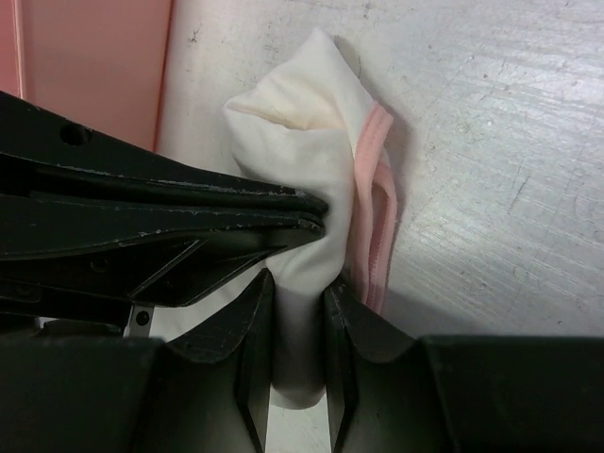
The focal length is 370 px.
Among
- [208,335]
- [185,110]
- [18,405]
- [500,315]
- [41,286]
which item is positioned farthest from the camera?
[185,110]

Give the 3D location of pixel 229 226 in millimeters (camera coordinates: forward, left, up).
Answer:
(109, 21, 0)

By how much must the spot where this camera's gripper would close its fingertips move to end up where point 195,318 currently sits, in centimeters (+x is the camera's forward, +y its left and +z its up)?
(11.1, 7.0, -4.7)

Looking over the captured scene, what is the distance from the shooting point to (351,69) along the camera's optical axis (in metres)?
0.133

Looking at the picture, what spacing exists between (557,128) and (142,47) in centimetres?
24.2

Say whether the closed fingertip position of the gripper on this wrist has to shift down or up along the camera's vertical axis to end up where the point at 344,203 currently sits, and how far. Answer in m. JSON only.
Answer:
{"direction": "up", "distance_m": 0.026}

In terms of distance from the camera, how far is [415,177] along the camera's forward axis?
0.118 metres

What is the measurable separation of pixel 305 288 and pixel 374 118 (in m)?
0.059

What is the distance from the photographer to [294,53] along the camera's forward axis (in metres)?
0.145

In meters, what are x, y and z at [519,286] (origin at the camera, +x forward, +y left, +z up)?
(0.098, -0.058, -0.016)

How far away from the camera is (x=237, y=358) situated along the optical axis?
0.061 m

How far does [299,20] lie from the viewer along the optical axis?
0.152m

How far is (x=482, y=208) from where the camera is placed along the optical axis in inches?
4.05

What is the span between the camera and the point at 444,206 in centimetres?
11.2

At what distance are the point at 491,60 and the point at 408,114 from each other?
0.028m

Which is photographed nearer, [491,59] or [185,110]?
[491,59]

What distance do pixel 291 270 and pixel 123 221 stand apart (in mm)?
54

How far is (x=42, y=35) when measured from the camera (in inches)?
7.94

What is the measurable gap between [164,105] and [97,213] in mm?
182

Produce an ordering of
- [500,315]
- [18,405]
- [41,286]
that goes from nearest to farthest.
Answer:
1. [18,405]
2. [500,315]
3. [41,286]

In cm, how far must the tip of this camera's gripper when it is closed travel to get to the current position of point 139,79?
18.7

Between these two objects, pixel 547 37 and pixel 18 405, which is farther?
pixel 547 37

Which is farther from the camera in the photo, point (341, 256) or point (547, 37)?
point (341, 256)

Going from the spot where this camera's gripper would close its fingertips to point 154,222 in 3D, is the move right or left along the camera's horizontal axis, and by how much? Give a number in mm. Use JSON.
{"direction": "left", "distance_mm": 40}

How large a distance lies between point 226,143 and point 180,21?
0.315ft

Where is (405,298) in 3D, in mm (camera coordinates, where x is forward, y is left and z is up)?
(125, -36, -25)

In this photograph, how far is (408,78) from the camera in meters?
0.116
